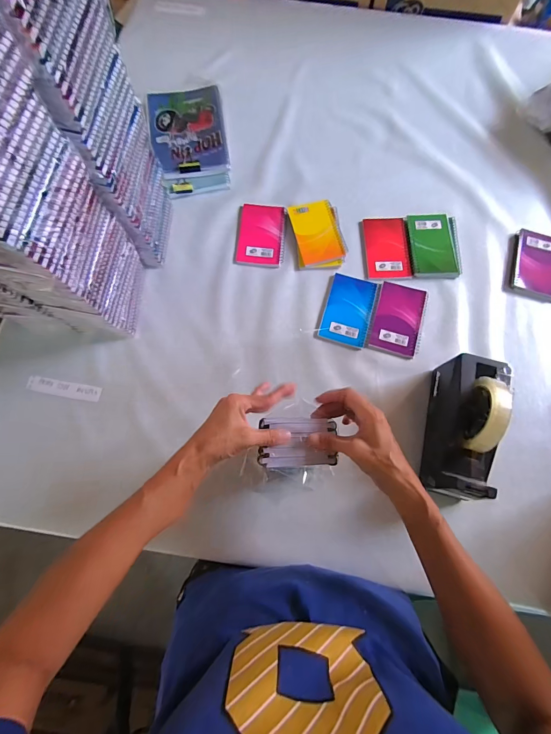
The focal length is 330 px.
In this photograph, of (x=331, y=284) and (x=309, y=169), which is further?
(x=309, y=169)

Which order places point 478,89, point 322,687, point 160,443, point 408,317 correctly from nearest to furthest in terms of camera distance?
point 322,687
point 160,443
point 408,317
point 478,89

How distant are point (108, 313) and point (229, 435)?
0.913 ft

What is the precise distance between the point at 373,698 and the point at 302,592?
123 millimetres

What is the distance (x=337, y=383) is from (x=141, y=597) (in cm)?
113.4

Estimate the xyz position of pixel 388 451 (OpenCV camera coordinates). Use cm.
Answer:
(12.4, 9.3, 36.9)

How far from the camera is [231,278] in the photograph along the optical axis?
0.625 m

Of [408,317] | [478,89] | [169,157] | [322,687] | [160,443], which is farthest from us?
[478,89]

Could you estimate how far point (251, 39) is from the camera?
81.0 cm

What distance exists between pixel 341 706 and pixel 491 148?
38.34 inches

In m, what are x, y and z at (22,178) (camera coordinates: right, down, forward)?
(-0.227, -0.169, 0.301)

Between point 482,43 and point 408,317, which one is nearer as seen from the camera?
point 408,317

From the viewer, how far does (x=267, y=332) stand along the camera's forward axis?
1.942 feet

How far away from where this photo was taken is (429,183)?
71.4cm

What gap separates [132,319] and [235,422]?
315 millimetres

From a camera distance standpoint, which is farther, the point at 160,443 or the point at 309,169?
the point at 309,169

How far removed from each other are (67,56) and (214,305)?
1.171 feet

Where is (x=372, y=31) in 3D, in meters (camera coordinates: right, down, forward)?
(0.234, -0.808, 0.805)

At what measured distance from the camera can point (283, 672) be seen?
25.7 cm

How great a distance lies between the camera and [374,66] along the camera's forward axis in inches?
30.69

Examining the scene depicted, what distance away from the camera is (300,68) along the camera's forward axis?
77.0 centimetres

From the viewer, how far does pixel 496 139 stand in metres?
0.738

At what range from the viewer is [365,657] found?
289mm
